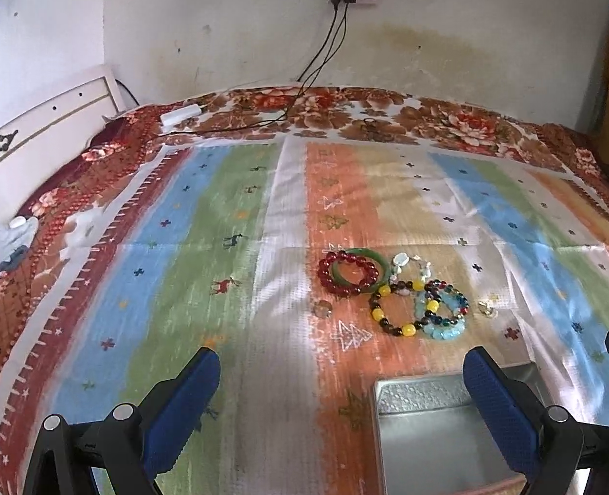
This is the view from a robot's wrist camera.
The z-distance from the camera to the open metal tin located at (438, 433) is 19.6 cm.
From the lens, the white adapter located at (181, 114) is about 88.9 cm away.
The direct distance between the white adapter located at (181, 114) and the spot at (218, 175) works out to 50.4 cm.
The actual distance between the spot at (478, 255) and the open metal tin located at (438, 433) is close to 27.6 cm.
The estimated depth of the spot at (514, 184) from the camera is 60.5 cm.
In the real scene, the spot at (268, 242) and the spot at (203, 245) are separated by 9.4 cm, point to point.
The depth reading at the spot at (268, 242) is 40.9 cm.
